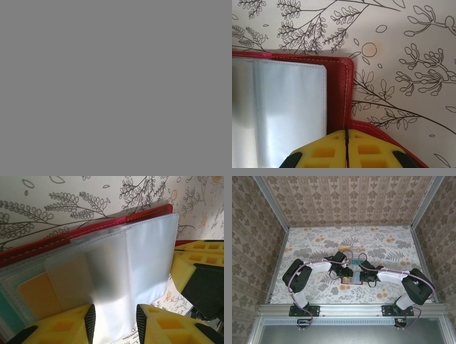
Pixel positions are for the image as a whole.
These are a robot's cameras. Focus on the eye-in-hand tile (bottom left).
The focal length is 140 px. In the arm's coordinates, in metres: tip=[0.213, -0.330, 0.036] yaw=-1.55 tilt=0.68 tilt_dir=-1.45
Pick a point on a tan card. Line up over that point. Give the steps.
Tan card: pixel (36, 295)
Going straight down, the gripper lands at: (106, 302)
Offset right in the picture ≈ -0.042 m
Offset up in the picture ≈ 0.025 m
Picture right, in the arm's axes = (cos(yaw), sin(yaw)) = (cos(-1.55), sin(-1.55)) = (0.021, -1.000)
Picture up, in the arm's axes = (-sin(yaw), cos(yaw)) = (1.000, 0.021)
Move = offset right × picture right + offset up × picture up = -0.042 × (0.021, -1.000) + 0.025 × (1.000, 0.021) = (0.024, 0.043) m
New position = tip + move = (0.213, -0.330) + (0.024, 0.043) = (0.237, -0.287) m
Distance to move = √(0.024² + 0.043²) = 0.049 m
Lined up before moving (within 0.02 m)? 0.049 ≥ 0.02, so no
